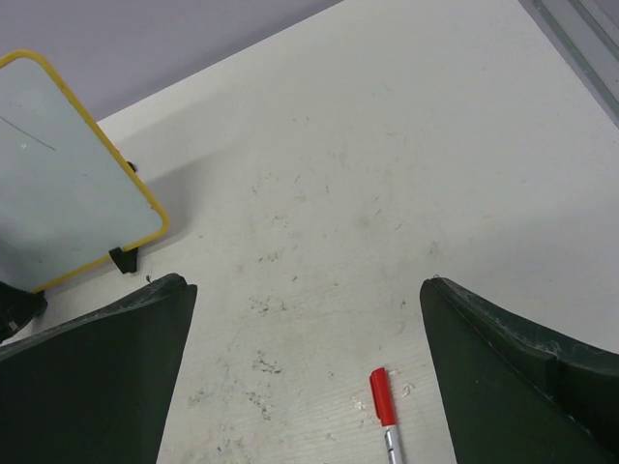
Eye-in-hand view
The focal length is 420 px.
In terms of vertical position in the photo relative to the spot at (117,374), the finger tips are further up.
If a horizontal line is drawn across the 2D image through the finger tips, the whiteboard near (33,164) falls above it.
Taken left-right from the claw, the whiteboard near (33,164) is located 26.7 cm left.
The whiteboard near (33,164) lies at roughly 40.0 cm from the camera.
